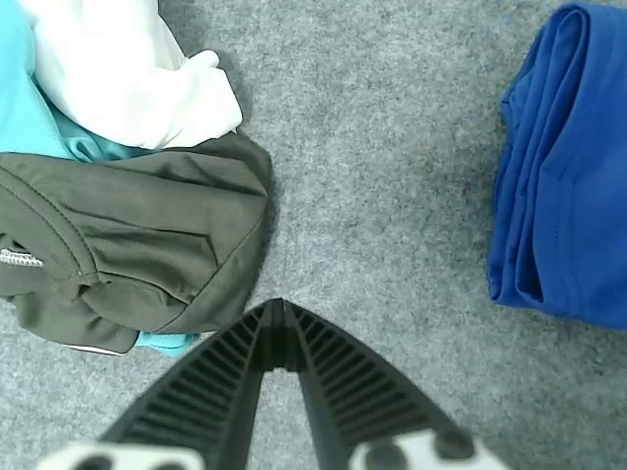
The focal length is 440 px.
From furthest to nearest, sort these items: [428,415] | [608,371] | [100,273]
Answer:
[608,371]
[100,273]
[428,415]

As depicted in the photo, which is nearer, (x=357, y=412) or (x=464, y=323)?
(x=357, y=412)

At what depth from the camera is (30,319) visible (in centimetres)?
23.4

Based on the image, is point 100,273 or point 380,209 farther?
point 380,209

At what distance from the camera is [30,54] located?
20.6 cm

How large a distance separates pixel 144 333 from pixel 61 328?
0.139 feet

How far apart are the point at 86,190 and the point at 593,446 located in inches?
11.17

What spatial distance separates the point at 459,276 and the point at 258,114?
5.66 inches

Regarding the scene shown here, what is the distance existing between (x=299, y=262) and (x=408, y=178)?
7.6cm

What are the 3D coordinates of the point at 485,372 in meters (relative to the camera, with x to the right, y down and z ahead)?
(0.091, 0.073, 0.237)

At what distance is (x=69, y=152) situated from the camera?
207 millimetres

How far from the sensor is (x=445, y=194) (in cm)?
24.1

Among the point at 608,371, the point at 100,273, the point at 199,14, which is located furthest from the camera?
the point at 199,14

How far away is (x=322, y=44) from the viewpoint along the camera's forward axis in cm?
25.0

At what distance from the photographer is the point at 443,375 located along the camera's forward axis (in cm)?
23.8

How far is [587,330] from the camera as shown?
233mm

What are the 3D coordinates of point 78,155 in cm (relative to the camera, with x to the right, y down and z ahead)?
(-11.0, -3.7, 20.9)

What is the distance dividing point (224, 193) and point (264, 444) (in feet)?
0.464

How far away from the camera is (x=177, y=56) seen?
24.2 centimetres

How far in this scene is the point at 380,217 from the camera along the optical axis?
24.5cm

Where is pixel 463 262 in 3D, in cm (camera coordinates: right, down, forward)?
(8.1, 1.5, 24.0)

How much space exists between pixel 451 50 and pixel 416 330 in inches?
6.00

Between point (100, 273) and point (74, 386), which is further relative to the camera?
point (74, 386)
